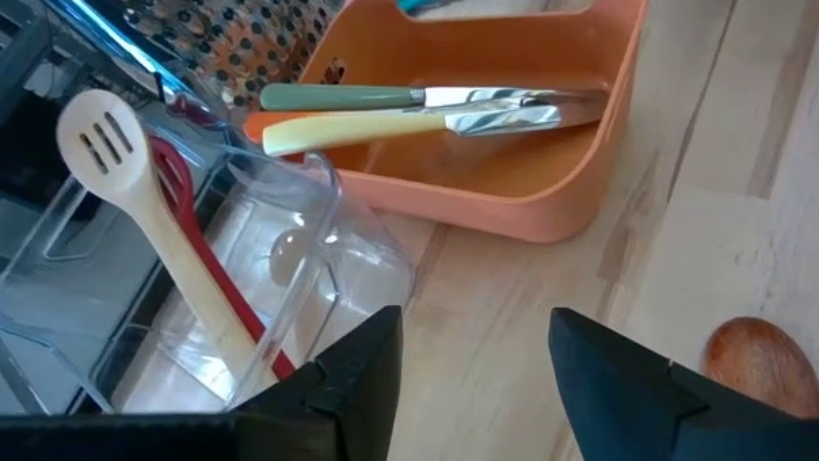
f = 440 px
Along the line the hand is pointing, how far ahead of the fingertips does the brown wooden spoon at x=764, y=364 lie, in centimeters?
About 6.3 cm
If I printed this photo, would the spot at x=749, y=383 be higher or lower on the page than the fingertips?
Lower
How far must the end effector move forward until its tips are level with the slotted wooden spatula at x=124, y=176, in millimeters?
About 203 mm
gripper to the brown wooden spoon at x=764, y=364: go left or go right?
Right
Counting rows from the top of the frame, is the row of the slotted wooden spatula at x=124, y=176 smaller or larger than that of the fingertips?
Smaller
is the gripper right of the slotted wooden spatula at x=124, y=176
Yes
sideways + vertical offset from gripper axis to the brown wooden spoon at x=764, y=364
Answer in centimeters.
Right by 13.1 cm; down by 5.6 cm
